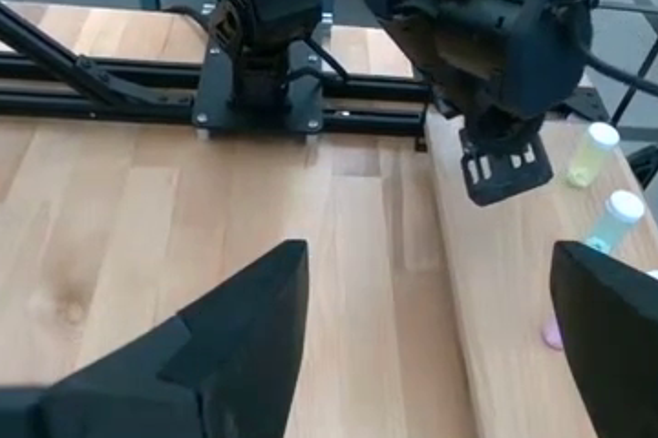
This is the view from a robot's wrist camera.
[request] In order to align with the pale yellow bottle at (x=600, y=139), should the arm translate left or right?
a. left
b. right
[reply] b
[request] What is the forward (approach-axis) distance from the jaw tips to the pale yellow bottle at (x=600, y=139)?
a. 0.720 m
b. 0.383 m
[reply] b
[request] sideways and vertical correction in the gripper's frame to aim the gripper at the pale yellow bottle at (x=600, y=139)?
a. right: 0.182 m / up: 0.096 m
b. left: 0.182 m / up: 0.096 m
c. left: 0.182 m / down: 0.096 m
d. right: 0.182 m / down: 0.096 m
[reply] d
